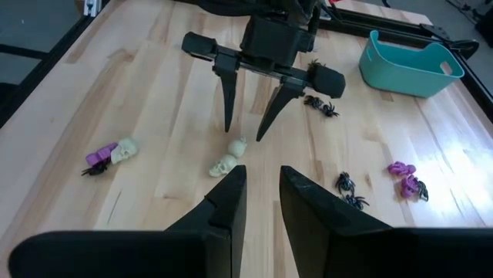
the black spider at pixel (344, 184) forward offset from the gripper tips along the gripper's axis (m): 0.174
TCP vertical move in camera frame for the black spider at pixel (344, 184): down
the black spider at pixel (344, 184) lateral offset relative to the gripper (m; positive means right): 0.112
